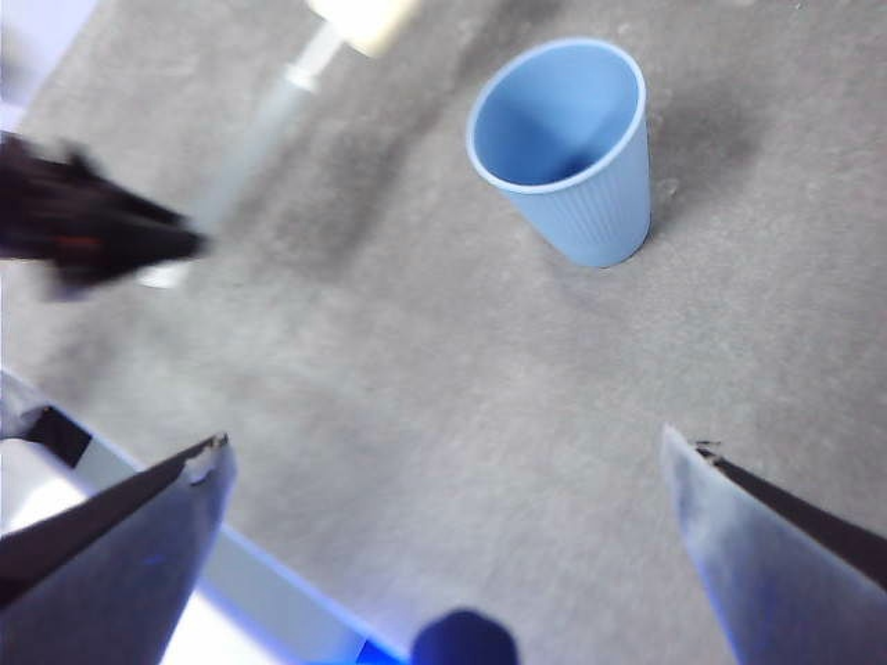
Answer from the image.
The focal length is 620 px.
1. The cup at (566, 146) is the target. How far do I shift sideways and vertically to align? A rough figure will do. Answer in a sentence.
It needs 6 cm right and 4 cm up.
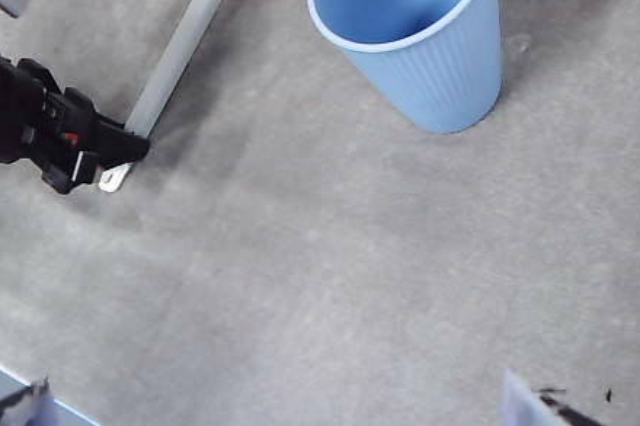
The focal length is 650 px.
2. The cup at (413, 21) is the target. How far do I shift sideways and vertically to align? A rough figure will do. Answer in a sentence.
It needs 7 cm right and 7 cm up.
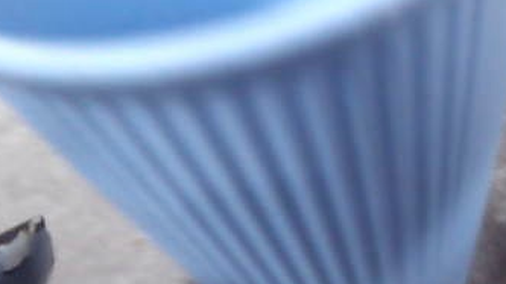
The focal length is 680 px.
3. The cup at (253, 61) is the target. How far do I shift sideways and vertically to align? A rough figure will do. Answer in a sentence.
It needs 0 cm left and 5 cm up.
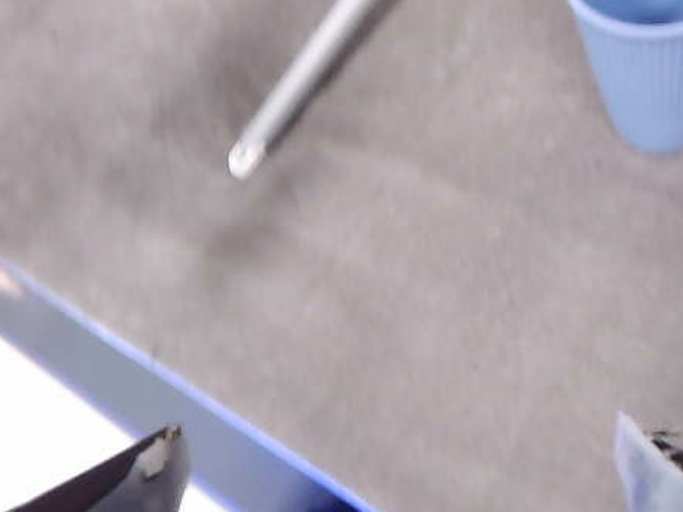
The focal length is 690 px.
4. The cup at (673, 43) is the target. How far do I shift sideways and vertically to align? A rough figure will do. Answer in a sentence.
It needs 11 cm right and 7 cm up.
